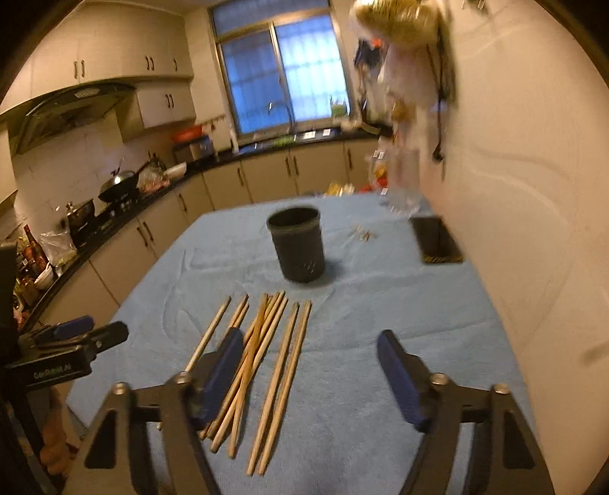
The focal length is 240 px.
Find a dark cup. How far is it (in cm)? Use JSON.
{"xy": [301, 245], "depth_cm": 32.8}
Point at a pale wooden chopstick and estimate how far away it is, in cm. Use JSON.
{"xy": [280, 409], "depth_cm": 20.6}
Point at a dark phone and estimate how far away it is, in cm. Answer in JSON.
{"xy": [436, 243], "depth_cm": 38.0}
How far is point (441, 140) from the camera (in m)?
0.576
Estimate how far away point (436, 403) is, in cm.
6.5
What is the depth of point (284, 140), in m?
1.470
